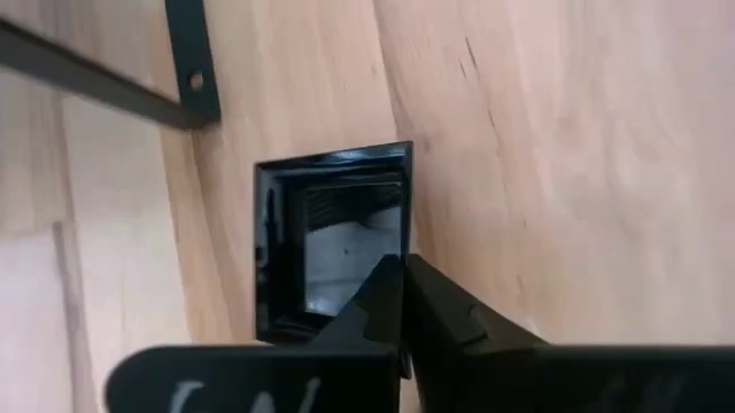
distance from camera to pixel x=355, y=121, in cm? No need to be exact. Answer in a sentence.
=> Along the camera's viewing axis, pixel x=355, y=121 is 14 centimeters out.
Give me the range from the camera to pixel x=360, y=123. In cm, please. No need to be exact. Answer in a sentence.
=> Pixel x=360, y=123 has a depth from the camera of 14 centimeters.
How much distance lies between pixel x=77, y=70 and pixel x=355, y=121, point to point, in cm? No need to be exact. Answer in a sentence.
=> Going straight from pixel x=77, y=70 to pixel x=355, y=121 covers 8 centimeters.
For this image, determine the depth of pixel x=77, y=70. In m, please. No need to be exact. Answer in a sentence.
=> Pixel x=77, y=70 sits 0.09 meters from the camera.
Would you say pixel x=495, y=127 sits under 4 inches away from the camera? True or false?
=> false
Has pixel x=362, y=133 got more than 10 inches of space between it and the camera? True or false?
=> false
